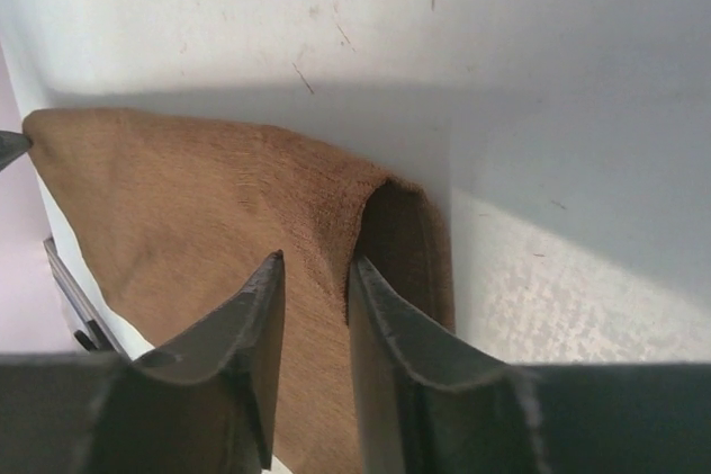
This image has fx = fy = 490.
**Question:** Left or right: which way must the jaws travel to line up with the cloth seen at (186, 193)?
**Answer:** left

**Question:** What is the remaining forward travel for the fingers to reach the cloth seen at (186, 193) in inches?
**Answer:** 4.1

